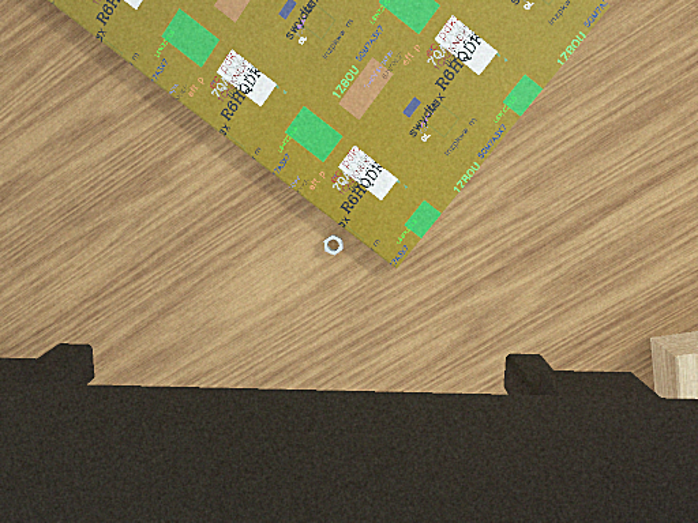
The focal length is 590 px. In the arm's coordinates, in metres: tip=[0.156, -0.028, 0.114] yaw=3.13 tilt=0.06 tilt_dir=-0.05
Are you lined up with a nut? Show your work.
Nut: at (333, 251)
Going straight down, the gripper lands at: (348, 248)
Offset right in the picture ≈ -0.008 m
Offset up in the picture ≈ -0.001 m
Picture right, in the arm's axes = (cos(yaw), sin(yaw)) = (cos(3.13), sin(3.13)) = (-1.000, 0.012)
Picture up, in the arm's axes = (-sin(yaw), cos(yaw)) = (-0.012, -1.000)
Move = offset right · picture right + offset up · picture up = -0.008 · (-1.000, 0.012) + (-0.001) · (-0.012, -1.000) = (0.008, 0.001) m
Goal = tip + move = (0.156, -0.028) + (0.008, 0.001) = (0.164, -0.027) m
Distance to move = √(0.008² + 0.001²) = 0.008 m
Lined up (within 0.02 m)? 0.008 < 0.02, so yes
